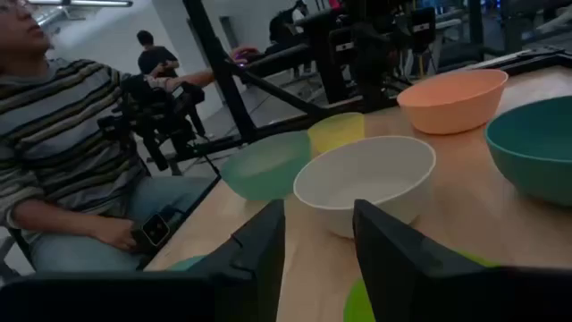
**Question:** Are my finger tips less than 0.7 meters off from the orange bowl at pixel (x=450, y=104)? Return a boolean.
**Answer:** True

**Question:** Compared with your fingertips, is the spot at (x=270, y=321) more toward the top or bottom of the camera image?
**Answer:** Bottom.

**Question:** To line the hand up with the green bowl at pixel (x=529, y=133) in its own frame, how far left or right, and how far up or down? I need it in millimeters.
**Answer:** Right: 266 millimeters / down: 30 millimeters.

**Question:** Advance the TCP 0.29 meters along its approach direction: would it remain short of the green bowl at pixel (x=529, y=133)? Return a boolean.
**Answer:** False

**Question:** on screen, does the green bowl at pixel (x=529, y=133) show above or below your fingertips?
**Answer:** Above.

